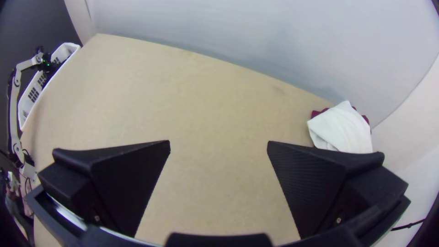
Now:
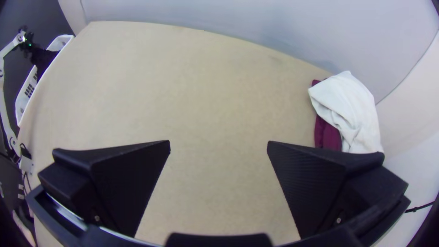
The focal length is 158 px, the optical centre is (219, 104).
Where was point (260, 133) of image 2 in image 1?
[259, 163]
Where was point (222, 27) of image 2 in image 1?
[227, 51]
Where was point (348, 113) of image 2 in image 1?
[343, 145]
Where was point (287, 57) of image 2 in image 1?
[289, 87]
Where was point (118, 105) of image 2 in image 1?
[125, 128]
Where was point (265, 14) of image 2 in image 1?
[270, 41]
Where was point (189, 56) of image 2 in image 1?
[195, 84]
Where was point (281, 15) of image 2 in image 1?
[285, 43]
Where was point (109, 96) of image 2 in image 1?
[116, 117]
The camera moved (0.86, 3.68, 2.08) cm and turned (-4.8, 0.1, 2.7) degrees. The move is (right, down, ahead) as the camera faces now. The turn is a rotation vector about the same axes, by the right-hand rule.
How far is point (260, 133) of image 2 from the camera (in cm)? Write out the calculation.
Match in image 1: (259, 163)
Lens distortion: too large to triangulate
Depth ≈ 29.3 cm
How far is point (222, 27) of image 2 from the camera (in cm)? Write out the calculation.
Match in image 1: (227, 51)
Lens distortion: too large to triangulate
Depth ≈ 54.2 cm
